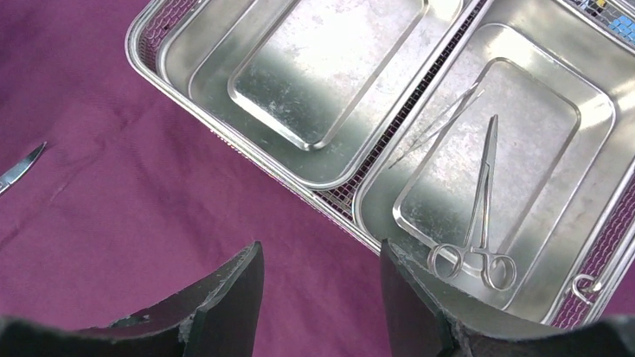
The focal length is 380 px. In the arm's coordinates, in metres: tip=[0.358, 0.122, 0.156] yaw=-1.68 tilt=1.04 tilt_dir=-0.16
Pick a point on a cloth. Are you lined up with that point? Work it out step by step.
Cloth: at (139, 202)
Where the gripper would land if lowered vertically: (306, 257)
Gap right in the picture: about -0.129 m
Gap up in the picture: about 0.041 m
Picture right, in the arm's axes = (cos(yaw), sin(yaw)) = (cos(-1.68), sin(-1.68)) = (-0.109, -0.994)
Picture up, in the arm's axes = (-sin(yaw), cos(yaw)) = (0.994, -0.109)
Move = gap right * picture right + gap up * picture up = -0.129 * (-0.109, -0.994) + 0.041 * (0.994, -0.109) = (0.055, 0.124) m
Target = tip + move = (0.358, 0.122) + (0.055, 0.124) = (0.413, 0.246) m
Length of the move = sqrt(0.055^2 + 0.124^2) = 0.136 m
Lined up (within 0.02 m)? 0.136 >= 0.02, so no
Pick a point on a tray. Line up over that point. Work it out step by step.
Tray: at (580, 123)
Where the gripper would land if lowered vertically: (306, 257)
Gap right in the picture: about 0.230 m
Gap up in the picture: about 0.113 m
Picture right, in the arm's axes = (cos(yaw), sin(yaw)) = (cos(-1.68), sin(-1.68)) = (-0.109, -0.994)
Picture up, in the arm's axes = (-sin(yaw), cos(yaw)) = (0.994, -0.109)
Move = gap right * picture right + gap up * picture up = 0.230 * (-0.109, -0.994) + 0.113 * (0.994, -0.109) = (0.087, -0.241) m
Target = tip + move = (0.358, 0.122) + (0.087, -0.241) = (0.445, -0.119) m
Length of the move = sqrt(0.087^2 + (-0.241)^2) = 0.256 m
Lined up before moving (within 0.02 m)? 0.256 >= 0.02, so no
